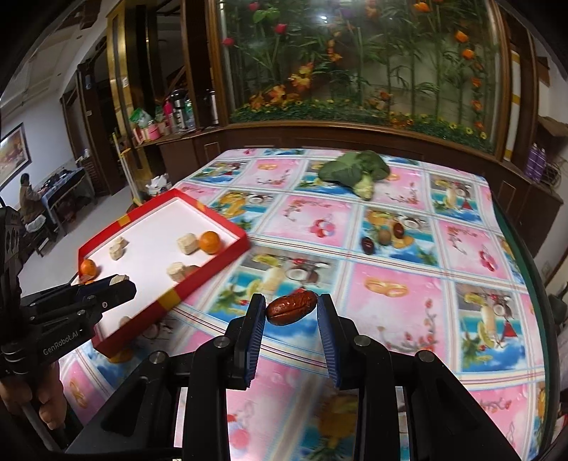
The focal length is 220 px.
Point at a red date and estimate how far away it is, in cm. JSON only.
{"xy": [292, 307], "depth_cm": 11.2}
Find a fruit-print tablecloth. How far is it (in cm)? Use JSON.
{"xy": [408, 284], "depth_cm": 23.5}
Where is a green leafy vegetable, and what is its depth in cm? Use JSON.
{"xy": [355, 168], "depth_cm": 37.6}
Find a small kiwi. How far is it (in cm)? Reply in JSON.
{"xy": [383, 237], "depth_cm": 28.4}
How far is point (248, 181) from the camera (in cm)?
48.1
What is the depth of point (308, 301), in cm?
11.5
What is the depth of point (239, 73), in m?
1.099
